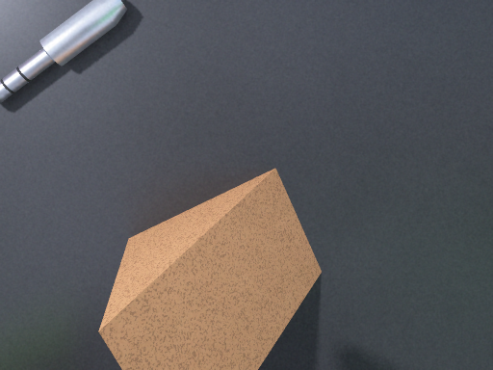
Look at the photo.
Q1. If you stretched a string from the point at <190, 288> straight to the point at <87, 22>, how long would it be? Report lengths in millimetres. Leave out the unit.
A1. 103

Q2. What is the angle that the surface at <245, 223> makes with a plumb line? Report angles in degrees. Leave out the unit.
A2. 43

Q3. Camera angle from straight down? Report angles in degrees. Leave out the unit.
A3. 15

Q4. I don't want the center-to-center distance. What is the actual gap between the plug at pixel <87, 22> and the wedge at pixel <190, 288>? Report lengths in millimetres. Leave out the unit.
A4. 72

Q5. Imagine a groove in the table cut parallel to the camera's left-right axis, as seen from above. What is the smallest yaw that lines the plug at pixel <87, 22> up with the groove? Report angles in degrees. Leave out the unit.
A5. 36

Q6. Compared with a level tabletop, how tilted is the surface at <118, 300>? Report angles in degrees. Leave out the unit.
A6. 90

